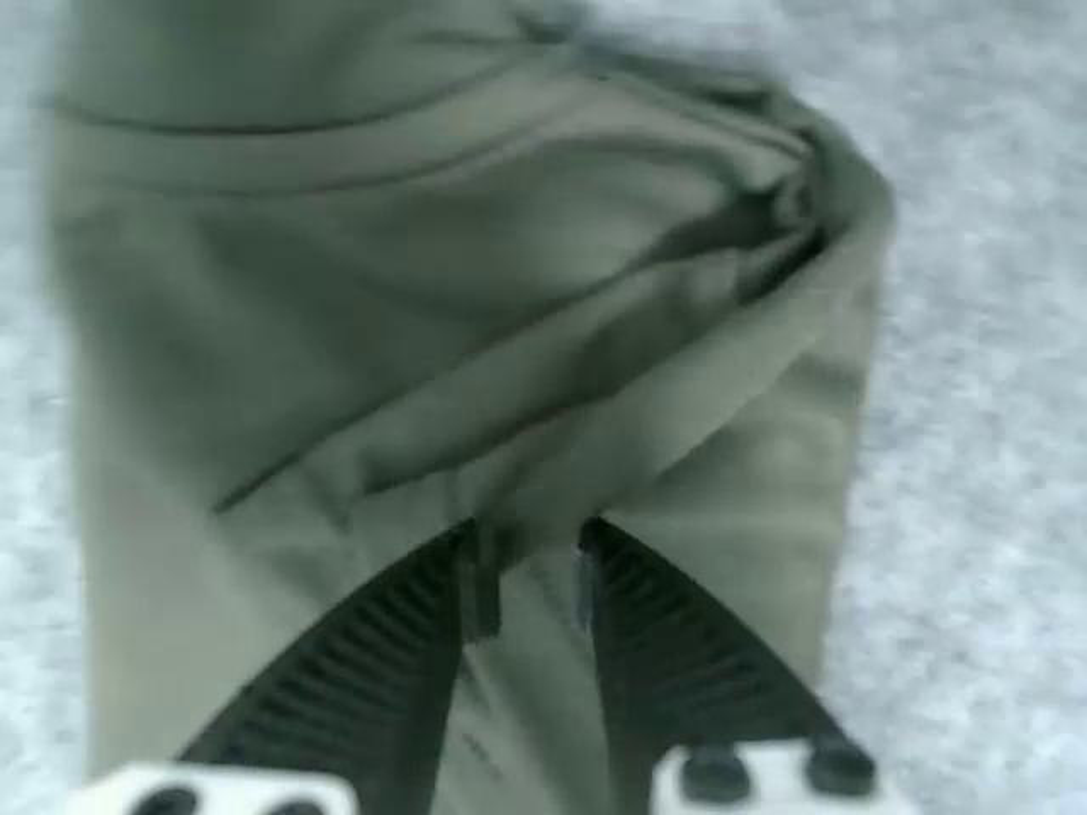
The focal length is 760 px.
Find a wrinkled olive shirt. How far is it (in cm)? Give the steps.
Position in the image: (427, 306)
Edges: (73, 398), (858, 414)
Apparent size = sqrt((858 - 73)^2 + (414 - 398)^2) = 785 px
Physical size ≈ 13.5 cm
Distance from the camera = focal length * physical size / apparent size = 760 * 13.5 / 785 = 13.1 cm
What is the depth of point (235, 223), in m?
0.12
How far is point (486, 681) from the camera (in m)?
0.14
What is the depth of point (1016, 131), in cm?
12.0
